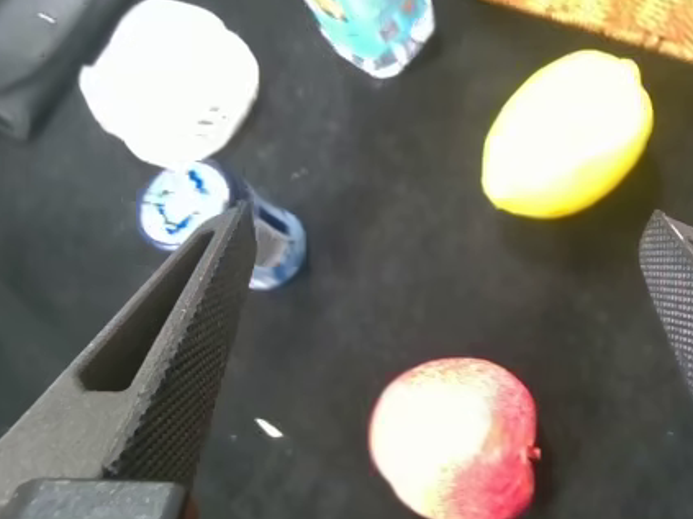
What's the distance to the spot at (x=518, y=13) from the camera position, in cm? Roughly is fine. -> 30 cm
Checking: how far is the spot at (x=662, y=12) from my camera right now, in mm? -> 240 mm
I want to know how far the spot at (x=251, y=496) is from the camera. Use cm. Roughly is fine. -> 29 cm
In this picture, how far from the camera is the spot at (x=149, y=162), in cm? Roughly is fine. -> 38 cm
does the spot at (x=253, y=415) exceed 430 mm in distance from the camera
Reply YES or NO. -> NO
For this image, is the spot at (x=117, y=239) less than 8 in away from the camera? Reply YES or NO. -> NO
